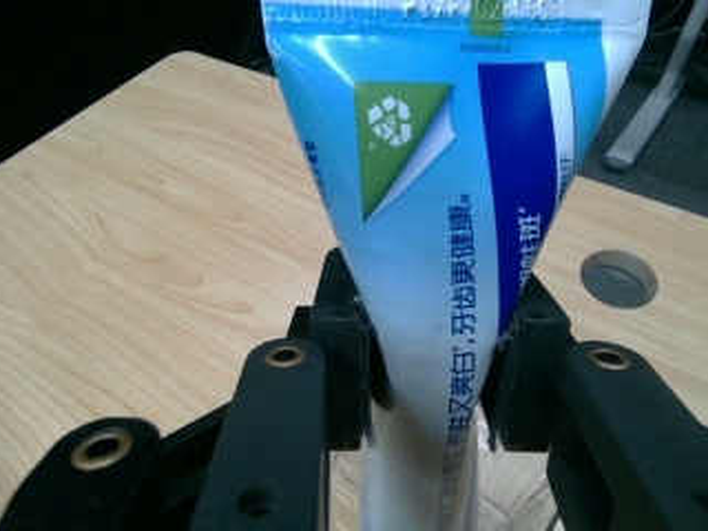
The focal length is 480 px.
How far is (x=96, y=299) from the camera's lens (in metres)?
0.369

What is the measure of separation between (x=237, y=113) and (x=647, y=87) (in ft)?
4.632

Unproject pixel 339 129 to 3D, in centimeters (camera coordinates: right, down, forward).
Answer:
(-0.2, -1.8, 6.3)

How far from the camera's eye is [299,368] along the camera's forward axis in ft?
0.232

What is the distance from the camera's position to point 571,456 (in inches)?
2.67

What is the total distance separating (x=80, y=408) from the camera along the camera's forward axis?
1.036 ft

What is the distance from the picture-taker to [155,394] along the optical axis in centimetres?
31.3

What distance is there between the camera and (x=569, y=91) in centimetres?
6.1

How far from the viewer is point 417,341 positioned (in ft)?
0.246

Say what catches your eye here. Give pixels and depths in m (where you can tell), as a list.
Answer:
- grey round cable port [618, 277]
- tube [454, 189]: 0.065 m

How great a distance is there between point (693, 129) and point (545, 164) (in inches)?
61.77

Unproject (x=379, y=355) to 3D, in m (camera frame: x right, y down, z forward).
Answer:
(0.004, 0.015, 0.081)

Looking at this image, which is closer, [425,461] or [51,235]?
[425,461]

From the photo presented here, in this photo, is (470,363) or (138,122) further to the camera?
(138,122)

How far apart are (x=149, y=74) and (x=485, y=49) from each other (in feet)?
1.968

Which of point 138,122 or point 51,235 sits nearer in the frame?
point 51,235

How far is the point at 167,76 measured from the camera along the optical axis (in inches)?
21.92

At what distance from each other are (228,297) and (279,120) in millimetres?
208
